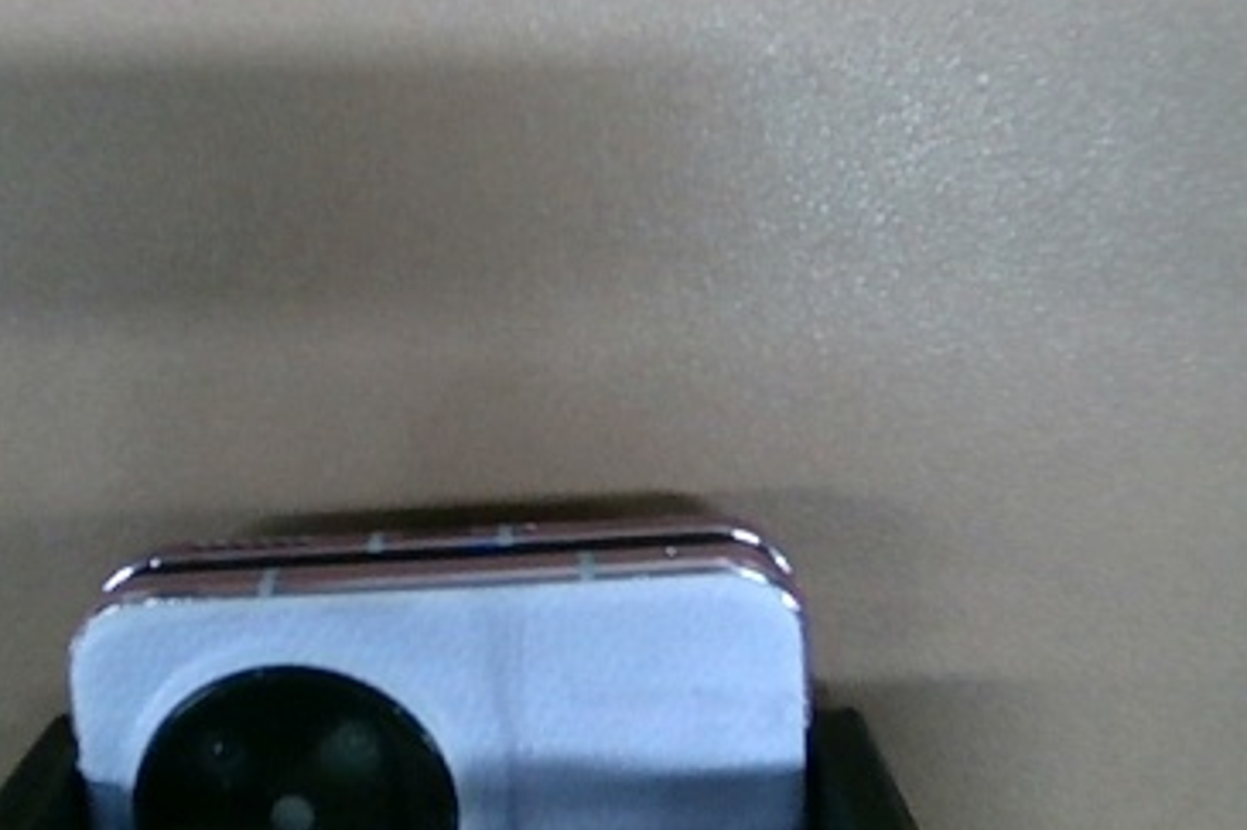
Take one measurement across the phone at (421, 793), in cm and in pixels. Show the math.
Actual size ~ 7.1 cm
Edges: (94, 797), (805, 789)
Size in pixels = sqrt((805 - 94)**2 + (797 - 789)**2) = 711 px
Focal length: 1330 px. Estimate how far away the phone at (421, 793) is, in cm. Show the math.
Depth = focal length * actual size / size in pixels = 1330 * 7.1 / 711 = 13.3 cm
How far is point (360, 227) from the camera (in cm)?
15.1
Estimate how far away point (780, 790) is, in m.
0.13
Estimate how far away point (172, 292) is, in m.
0.15
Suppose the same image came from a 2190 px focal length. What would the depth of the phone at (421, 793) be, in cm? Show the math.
Depth = focal length * actual size / size in pixels = 2190 * 7.1 / 711 = 21.9 cm
